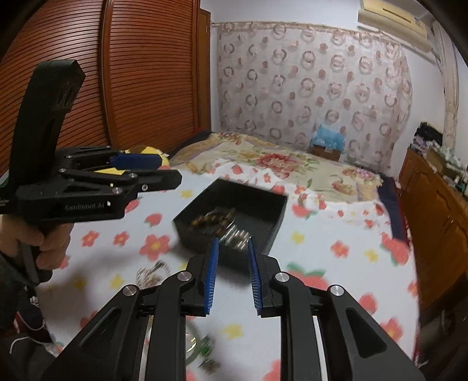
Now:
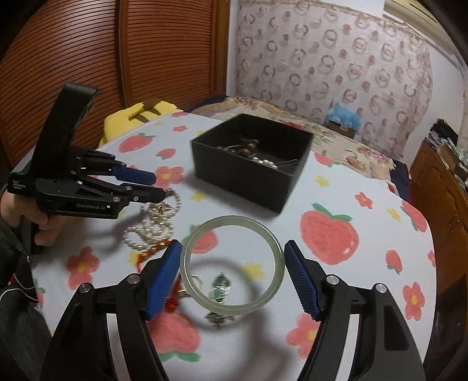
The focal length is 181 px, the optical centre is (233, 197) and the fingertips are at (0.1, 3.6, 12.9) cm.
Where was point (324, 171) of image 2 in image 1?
[300, 226]
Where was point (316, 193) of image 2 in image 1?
[292, 252]
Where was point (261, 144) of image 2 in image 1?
[239, 209]
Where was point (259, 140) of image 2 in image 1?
[236, 208]
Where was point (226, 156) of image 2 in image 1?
[204, 238]
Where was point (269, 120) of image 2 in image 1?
[245, 183]
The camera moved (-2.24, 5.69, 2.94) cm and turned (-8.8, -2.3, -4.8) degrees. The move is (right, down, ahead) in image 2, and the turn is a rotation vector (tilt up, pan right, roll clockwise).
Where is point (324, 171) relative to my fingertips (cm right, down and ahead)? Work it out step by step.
Same point in image 1: (300, 226)
Lens distortion: too large to triangulate
Depth by eye: about 27.2 cm
Right of the camera: about 15.2 cm
Down from the camera: about -4.4 cm
From the fingertips = (right, down, depth) - fingertips = (15.2, -4.4, 27.2) - (0.1, 3.6, 12.9) = (15.1, -8.0, 14.3) cm
Between the fingers? no
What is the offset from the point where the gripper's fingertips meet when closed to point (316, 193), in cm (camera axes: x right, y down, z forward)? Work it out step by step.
Same point in image 1: (292, 252)
Lens distortion: too large to triangulate
Depth by eye: about 23.3 cm
Right of the camera: about 11.7 cm
Down from the camera: about -0.6 cm
From the fingertips = (right, down, depth) - fingertips = (11.7, -0.6, 23.3) - (0.1, 3.6, 12.9) = (11.6, -4.2, 10.4) cm
Between the fingers? no
